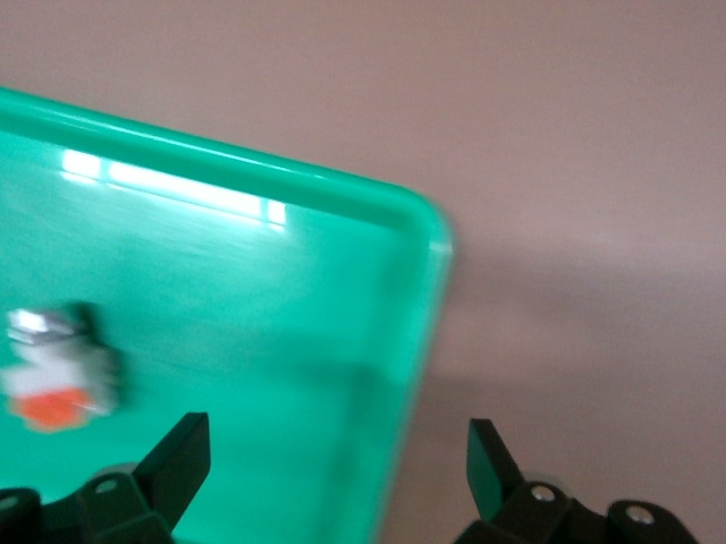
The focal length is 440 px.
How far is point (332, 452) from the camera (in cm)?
25.7
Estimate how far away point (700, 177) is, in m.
0.240
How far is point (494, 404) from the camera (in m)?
0.256
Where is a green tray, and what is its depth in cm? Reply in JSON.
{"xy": [339, 193], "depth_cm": 22.0}
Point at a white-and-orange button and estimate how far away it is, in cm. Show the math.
Location: (57, 368)
Endpoints: (53, 310), (63, 427)
Apparent size = sqrt((63 - 53)^2 + (427 - 310)^2) = 117 px
Real size ≈ 6.1 cm
Distance = focal length * real size / apparent size = 440 * 6.1 / 117 = 22.9 cm
